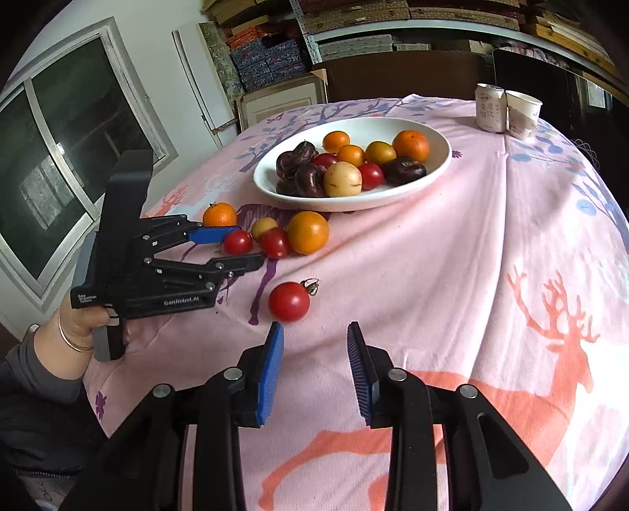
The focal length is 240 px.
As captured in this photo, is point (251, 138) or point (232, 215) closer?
point (232, 215)

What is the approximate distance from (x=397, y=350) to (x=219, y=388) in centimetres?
11.2

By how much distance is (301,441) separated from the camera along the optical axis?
4.56 inches

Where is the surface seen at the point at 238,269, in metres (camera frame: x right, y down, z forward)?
(-0.069, 0.001, 0.207)

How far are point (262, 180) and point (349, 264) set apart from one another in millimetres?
168

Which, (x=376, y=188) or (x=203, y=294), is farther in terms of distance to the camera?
(x=376, y=188)

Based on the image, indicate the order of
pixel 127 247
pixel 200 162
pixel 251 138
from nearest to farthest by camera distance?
pixel 127 247 < pixel 251 138 < pixel 200 162

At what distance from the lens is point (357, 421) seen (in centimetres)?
11.7

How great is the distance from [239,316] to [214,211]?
0.467 ft

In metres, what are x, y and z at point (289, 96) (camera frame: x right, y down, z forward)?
(-0.151, -0.975, 1.124)

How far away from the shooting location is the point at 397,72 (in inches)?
32.80

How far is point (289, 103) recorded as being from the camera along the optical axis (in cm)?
114.9

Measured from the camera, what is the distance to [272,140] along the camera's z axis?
1.637ft

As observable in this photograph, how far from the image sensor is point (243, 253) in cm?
24.0

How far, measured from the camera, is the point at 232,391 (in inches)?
2.62

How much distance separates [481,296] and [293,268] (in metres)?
0.159

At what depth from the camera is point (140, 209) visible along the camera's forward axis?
0.115m

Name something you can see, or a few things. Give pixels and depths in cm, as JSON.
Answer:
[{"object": "can", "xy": [490, 107], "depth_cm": 27.2}]
